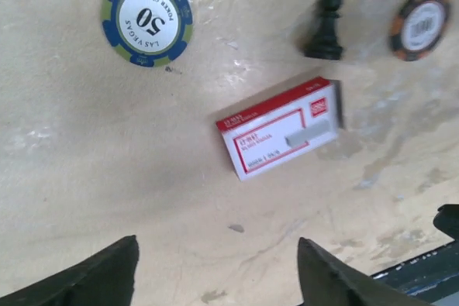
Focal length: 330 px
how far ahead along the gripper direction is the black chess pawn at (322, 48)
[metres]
0.083 m.
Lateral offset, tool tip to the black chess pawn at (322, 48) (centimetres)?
5.2 cm to the right.
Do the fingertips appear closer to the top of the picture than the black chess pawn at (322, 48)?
No.
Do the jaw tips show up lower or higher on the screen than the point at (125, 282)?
Higher.
